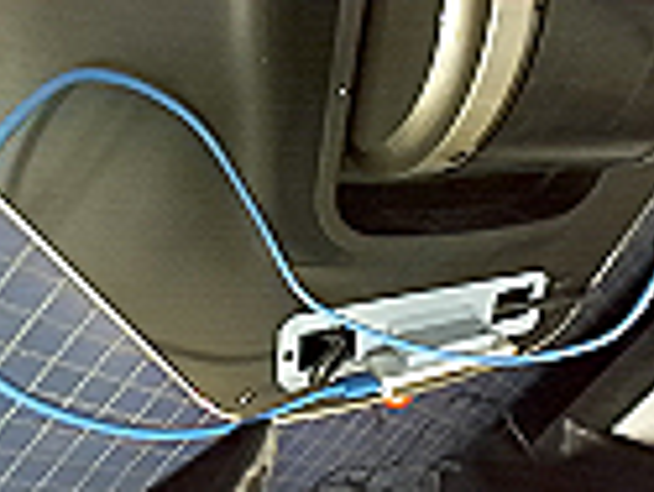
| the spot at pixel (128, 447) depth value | 27.7 inches |
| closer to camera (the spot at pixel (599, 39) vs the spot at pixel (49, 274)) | The spot at pixel (599, 39) |
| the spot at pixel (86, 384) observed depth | 24.4 inches |
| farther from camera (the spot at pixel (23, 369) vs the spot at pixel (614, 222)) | The spot at pixel (23, 369) |
